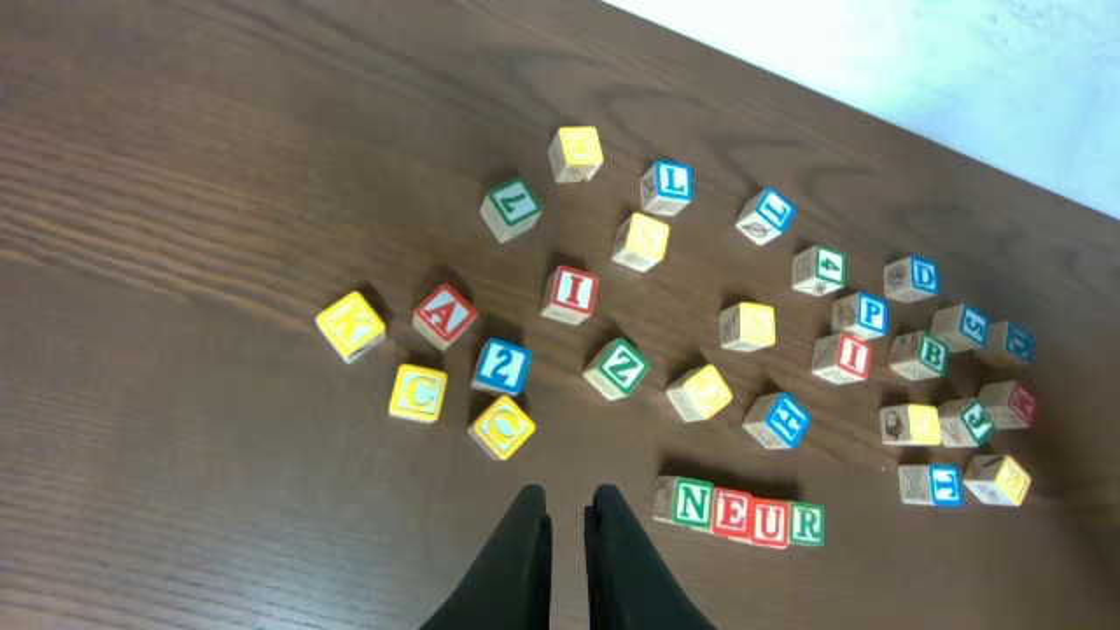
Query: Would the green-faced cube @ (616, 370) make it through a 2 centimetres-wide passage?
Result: No.
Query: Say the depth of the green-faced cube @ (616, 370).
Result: 38.7 centimetres.
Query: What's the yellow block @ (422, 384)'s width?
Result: 2.9 centimetres.
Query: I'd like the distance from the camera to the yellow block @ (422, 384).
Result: 34.7 centimetres.
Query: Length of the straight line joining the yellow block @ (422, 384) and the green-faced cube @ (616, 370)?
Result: 12.9 centimetres.
